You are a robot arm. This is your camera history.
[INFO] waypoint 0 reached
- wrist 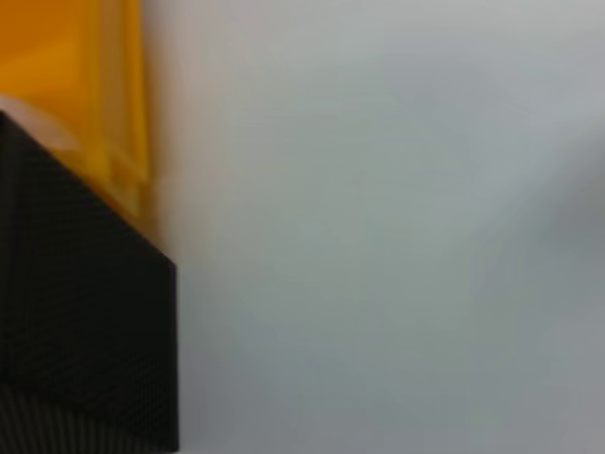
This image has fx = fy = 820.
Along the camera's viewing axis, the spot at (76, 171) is 10.1 in out.
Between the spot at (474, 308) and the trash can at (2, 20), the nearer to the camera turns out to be the spot at (474, 308).
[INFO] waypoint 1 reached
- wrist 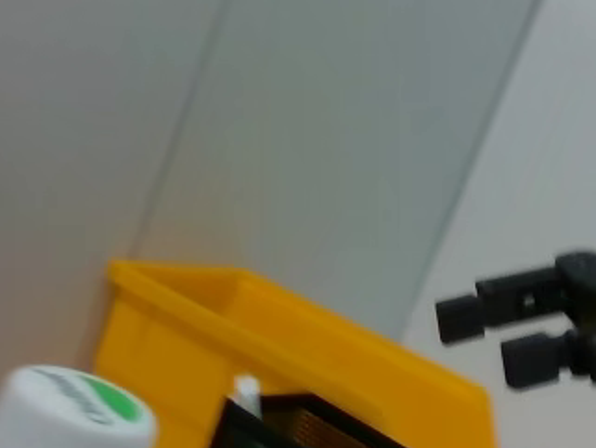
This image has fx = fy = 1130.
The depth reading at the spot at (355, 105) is 30.9 in.
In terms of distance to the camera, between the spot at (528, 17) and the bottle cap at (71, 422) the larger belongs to the spot at (528, 17).
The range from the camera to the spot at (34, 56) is 20.6 in.
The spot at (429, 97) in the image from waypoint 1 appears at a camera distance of 34.3 in.
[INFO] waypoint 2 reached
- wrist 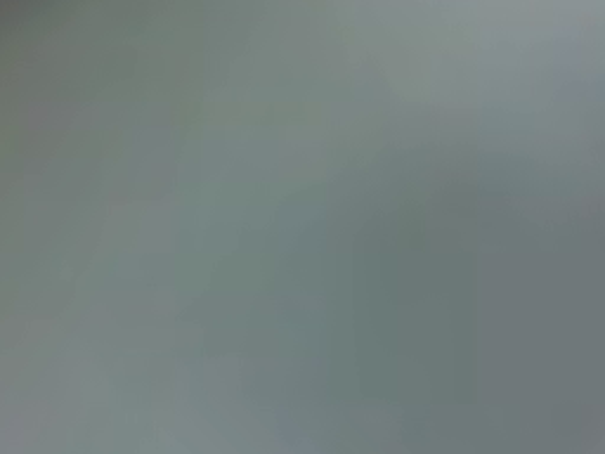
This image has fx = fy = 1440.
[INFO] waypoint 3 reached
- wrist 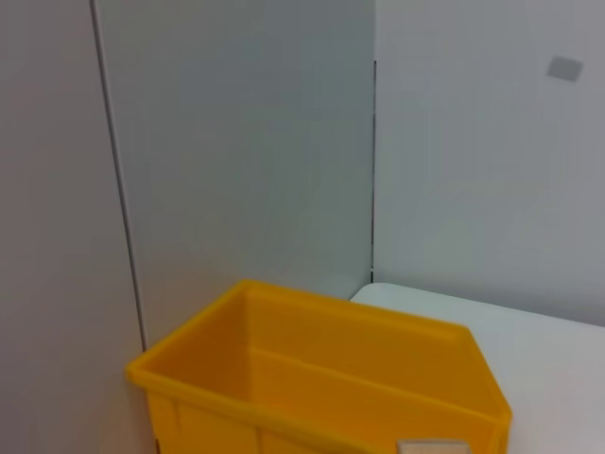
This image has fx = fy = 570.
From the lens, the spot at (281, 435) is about 12.8 in away.
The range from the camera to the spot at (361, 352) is 17.1 in.
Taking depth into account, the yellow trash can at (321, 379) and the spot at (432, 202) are 12.3 in apart.
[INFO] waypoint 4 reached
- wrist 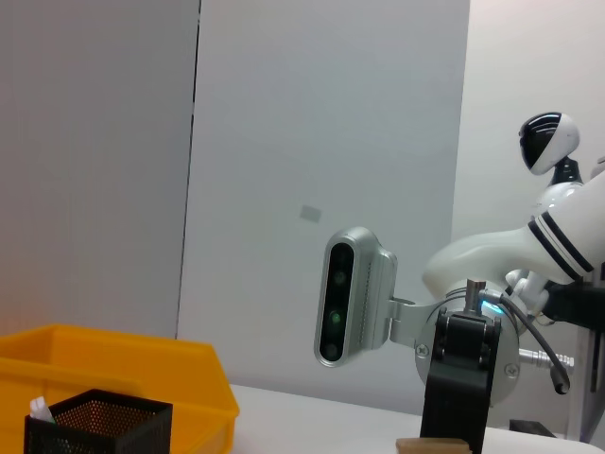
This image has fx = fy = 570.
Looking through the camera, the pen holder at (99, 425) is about 17.3 in away.
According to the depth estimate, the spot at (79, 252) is 25.8 in from the camera.
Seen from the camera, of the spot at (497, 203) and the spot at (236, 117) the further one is the spot at (497, 203).
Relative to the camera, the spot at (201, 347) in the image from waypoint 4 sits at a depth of 22.5 in.
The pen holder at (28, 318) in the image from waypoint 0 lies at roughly 8.1 in from the camera.
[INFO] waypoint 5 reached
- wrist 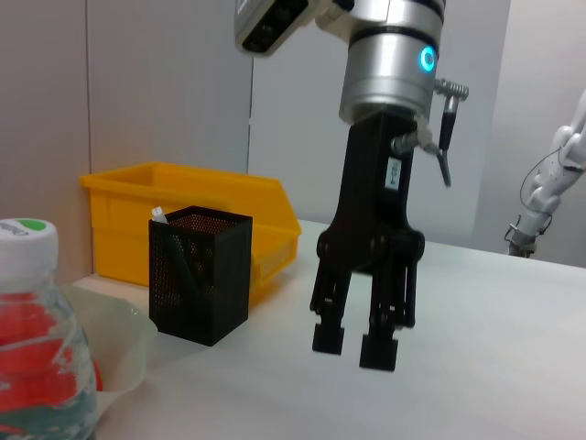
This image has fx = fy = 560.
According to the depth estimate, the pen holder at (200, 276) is 19.6 in from the camera.
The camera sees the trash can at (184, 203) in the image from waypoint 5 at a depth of 22.9 in.
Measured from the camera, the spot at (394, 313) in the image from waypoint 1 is 38.6 in away.
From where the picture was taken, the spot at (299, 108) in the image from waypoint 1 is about 28.6 in away.
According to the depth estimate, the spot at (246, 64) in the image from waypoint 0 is 13.6 in from the camera.
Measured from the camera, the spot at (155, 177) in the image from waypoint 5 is 28.9 in away.
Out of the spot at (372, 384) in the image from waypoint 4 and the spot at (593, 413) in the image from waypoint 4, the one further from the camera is the spot at (593, 413) in the image from waypoint 4.
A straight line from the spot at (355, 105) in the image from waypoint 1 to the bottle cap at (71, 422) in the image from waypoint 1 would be 23.3 in long.
